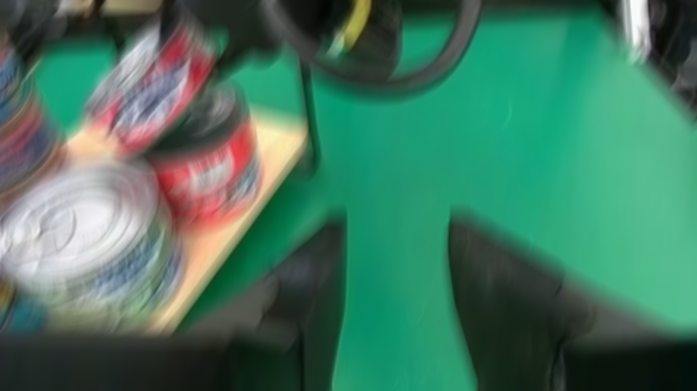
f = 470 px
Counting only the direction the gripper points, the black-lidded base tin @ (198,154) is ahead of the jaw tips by 6.6 in.
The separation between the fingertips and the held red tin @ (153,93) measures 7.8 in.
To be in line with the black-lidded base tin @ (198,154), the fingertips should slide 4.2 in to the left.
